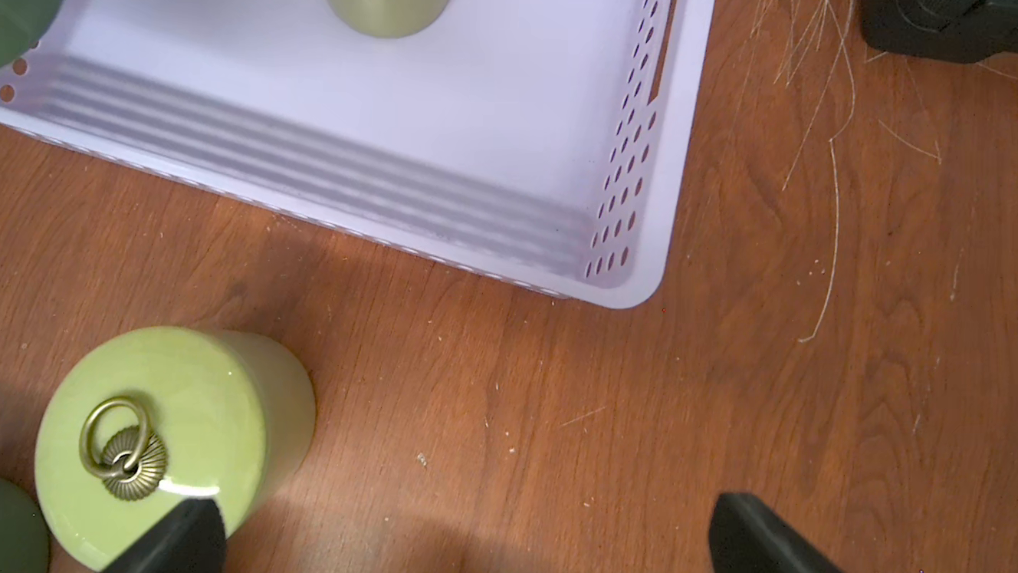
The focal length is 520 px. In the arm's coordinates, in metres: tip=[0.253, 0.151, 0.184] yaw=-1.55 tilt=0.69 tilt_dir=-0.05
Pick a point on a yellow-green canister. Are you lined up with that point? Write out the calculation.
Yellow-green canister: at (174, 421)
Going straight down, the gripper lands at: (453, 423)
Gap right in the image ≈ -0.096 m
Gap up in the image ≈ 0.009 m
Image right, in the arm's axes = (cos(yaw), sin(yaw)) = (cos(-1.55), sin(-1.55)) = (0.021, -1.000)
Image up, in the arm's axes = (-sin(yaw), cos(yaw)) = (1.000, 0.021)
Move = gap right · image right + gap up · image up = -0.096 · (0.021, -1.000) + 0.009 · (1.000, 0.021) = (0.007, 0.096) m
Goal = tip + move = (0.253, 0.151) + (0.007, 0.096) = (0.260, 0.247) m
Distance to move = √(0.007² + 0.096²) = 0.096 m
Lined up (within 0.02 m)? 0.096 ≥ 0.02, so no
